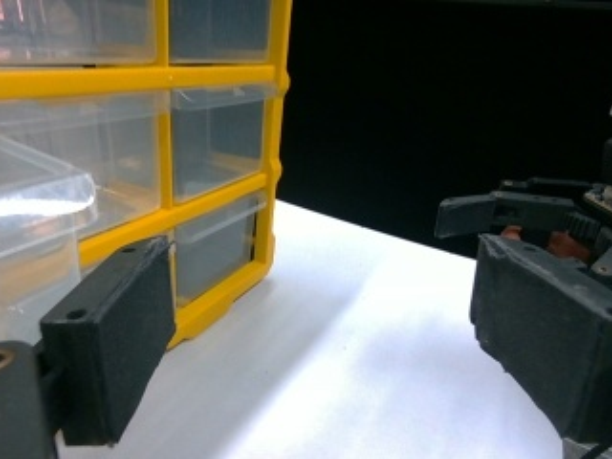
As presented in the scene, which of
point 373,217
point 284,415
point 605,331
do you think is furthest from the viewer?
point 373,217

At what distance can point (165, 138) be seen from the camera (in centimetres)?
27.0

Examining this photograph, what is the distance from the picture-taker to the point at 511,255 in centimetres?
9.2

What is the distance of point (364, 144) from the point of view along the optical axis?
3.829ft

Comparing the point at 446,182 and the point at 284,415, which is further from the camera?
the point at 446,182

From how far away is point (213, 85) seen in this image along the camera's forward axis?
0.29 metres

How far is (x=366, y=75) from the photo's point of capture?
1110 mm

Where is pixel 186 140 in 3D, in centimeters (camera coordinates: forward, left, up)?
(29.0, 8.4, 6.3)

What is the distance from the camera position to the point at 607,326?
68mm

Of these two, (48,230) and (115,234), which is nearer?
(48,230)

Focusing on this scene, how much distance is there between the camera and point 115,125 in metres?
0.24

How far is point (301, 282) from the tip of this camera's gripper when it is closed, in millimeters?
342

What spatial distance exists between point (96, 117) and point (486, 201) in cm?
23.2

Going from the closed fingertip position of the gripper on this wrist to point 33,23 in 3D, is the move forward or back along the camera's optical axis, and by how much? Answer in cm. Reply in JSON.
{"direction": "forward", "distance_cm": 7.0}

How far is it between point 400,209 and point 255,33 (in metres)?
0.90

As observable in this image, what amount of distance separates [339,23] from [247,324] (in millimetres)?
964

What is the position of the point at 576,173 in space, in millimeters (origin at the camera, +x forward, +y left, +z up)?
(951, -608, 127)

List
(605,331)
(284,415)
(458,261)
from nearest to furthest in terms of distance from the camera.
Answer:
(605,331) < (284,415) < (458,261)

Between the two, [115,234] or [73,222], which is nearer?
[73,222]

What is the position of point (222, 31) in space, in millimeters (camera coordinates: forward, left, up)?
(295, 60, 142)

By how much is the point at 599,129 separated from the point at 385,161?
480 mm

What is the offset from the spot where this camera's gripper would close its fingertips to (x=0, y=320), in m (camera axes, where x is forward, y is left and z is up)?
(0.003, 0.094, -0.019)

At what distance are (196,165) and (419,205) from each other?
91.8 centimetres

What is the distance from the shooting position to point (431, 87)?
41.08 inches

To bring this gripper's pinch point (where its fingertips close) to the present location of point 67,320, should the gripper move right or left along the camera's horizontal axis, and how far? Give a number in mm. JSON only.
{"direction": "left", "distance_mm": 37}

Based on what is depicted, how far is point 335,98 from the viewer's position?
1171 mm

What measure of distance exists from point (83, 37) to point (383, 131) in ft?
3.26
